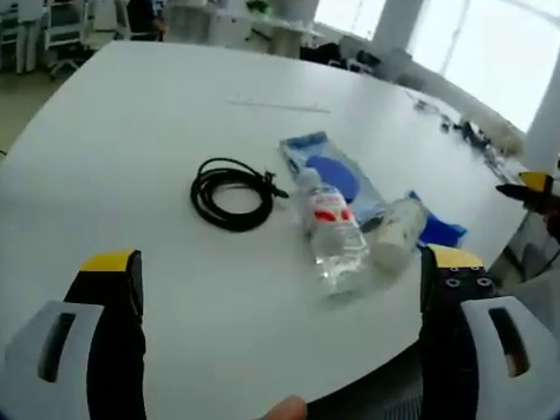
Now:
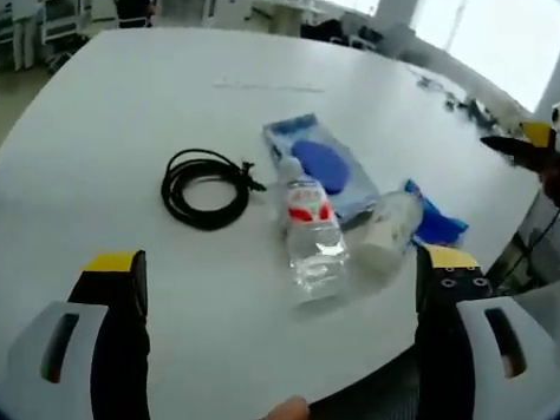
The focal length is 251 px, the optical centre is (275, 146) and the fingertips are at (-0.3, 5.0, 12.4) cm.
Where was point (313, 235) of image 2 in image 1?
[337, 234]
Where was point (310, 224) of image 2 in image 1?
[334, 224]
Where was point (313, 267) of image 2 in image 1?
[339, 261]
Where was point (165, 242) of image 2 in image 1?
[196, 242]
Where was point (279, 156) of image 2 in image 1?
[296, 168]
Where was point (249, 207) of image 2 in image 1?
[274, 212]
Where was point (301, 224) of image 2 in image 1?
[326, 224]
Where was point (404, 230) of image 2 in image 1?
[413, 231]
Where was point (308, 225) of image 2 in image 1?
[332, 225]
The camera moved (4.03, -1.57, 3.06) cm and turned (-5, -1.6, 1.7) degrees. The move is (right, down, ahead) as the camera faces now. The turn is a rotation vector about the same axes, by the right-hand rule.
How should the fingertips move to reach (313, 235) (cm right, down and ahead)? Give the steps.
Same point in image 1: (337, 234)
Lens distortion: too large to triangulate
Depth by eye ≈ 22.7 cm
Right of the camera ≈ 3.6 cm
Down from the camera ≈ 8.5 cm
From the fingertips = (right, down, depth) - fingertips = (3.6, 8.5, 22.7) - (-0.3, 5.0, 12.4) = (3.9, 3.5, 10.3) cm
Between the fingers? no
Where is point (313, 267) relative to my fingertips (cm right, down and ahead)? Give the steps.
Same point in image 1: (339, 261)
Lens distortion: too large to triangulate
Depth by eye ≈ 22.0 cm
Right of the camera ≈ 3.7 cm
Down from the camera ≈ 11.7 cm
From the fingertips = (right, down, depth) - fingertips = (3.7, 11.7, 22.0) - (-0.3, 5.0, 12.4) = (4.0, 6.7, 9.6) cm
Between the fingers? no
